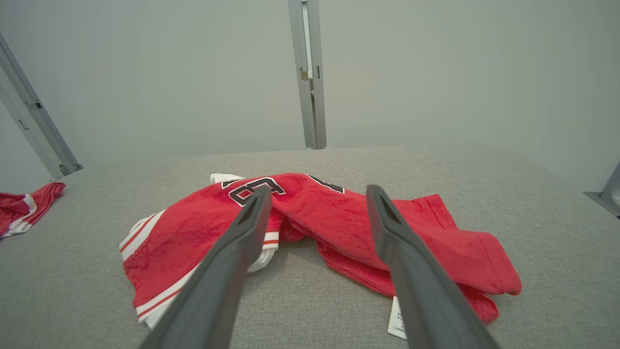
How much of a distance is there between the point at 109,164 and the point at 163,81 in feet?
1.11

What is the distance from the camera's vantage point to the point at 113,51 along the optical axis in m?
0.74

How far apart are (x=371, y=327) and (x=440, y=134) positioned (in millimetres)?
722

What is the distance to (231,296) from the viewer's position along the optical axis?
0.218ft

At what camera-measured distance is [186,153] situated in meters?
0.90

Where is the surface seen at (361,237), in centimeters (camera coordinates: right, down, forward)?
(5.0, 6.1, 22.8)

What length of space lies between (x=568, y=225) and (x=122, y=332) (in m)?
0.52

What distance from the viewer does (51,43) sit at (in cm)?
73.7

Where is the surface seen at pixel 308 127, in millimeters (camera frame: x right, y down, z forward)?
(-4, -154, 810)

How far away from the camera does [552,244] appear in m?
0.26

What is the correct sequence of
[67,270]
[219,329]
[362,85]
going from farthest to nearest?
[362,85] > [67,270] > [219,329]

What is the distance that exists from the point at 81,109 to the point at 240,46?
66.6 cm

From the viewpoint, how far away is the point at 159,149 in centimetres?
90.4

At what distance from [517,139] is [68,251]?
1109mm

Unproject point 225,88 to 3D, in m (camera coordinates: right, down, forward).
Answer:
(-0.270, -0.273, 0.766)

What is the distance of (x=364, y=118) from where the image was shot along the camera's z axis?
0.77m

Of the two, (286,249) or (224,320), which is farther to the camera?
(286,249)

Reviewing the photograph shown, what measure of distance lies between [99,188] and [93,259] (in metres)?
0.22

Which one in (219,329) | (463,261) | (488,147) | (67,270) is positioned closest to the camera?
(219,329)

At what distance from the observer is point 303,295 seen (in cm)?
23.4

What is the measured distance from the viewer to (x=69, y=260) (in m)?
0.30

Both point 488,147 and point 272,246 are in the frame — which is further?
point 488,147

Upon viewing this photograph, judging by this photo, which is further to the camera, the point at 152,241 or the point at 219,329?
the point at 152,241
